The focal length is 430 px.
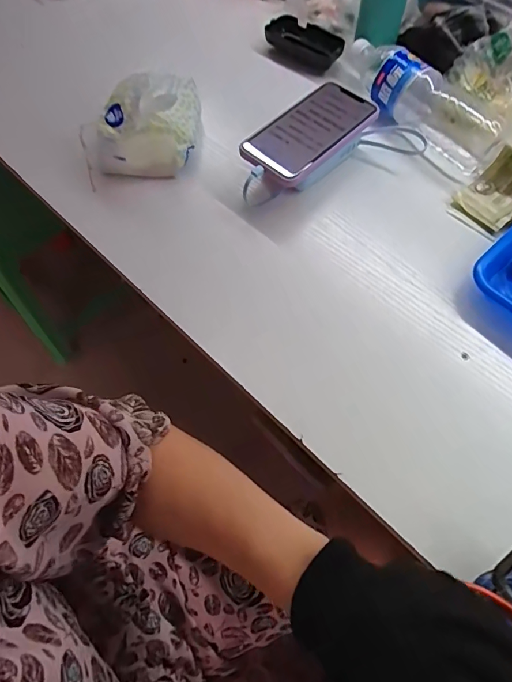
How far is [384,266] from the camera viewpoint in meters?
0.458

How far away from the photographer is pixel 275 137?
47.2cm

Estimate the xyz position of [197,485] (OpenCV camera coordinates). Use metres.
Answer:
(-0.041, 0.101, 0.298)

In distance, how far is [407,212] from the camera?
57.8cm

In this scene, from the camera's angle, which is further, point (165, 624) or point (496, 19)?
point (496, 19)

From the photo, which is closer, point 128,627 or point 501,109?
point 128,627

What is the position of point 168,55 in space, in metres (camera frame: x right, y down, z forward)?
(-0.147, -0.482, 0.721)

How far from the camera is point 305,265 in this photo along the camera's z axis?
0.489m

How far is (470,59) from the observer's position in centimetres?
51.4

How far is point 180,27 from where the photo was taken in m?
0.676

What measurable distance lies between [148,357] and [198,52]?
36.59 inches

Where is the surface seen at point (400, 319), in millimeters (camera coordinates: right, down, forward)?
(143, -21, 424)

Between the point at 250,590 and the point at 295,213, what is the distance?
42.7cm

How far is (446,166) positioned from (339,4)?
11.20 inches

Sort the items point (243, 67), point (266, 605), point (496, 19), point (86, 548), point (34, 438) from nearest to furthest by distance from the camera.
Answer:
point (34, 438) < point (86, 548) < point (266, 605) < point (496, 19) < point (243, 67)

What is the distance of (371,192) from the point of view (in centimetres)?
54.2

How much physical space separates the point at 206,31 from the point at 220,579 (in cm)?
82.9

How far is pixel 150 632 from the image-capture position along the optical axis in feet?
1.305

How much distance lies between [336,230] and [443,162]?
0.569ft

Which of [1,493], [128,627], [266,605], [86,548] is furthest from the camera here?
[266,605]

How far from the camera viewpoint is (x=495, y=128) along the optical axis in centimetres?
45.6
